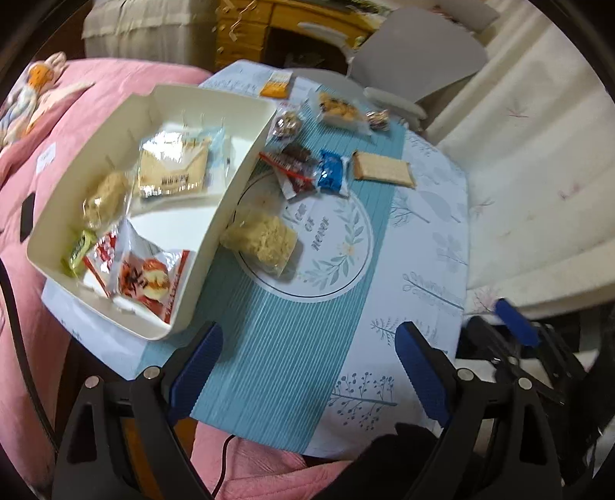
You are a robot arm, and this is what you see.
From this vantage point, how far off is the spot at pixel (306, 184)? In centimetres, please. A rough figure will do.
34 cm

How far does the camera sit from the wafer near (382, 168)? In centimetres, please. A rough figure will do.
39 cm

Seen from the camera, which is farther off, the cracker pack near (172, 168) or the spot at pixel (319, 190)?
the spot at pixel (319, 190)

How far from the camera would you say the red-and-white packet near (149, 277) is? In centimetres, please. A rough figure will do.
20 cm

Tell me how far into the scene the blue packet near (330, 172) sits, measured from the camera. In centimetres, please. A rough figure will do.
35 cm

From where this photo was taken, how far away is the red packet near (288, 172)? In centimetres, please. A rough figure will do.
32 cm

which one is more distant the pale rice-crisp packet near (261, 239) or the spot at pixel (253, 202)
the spot at pixel (253, 202)

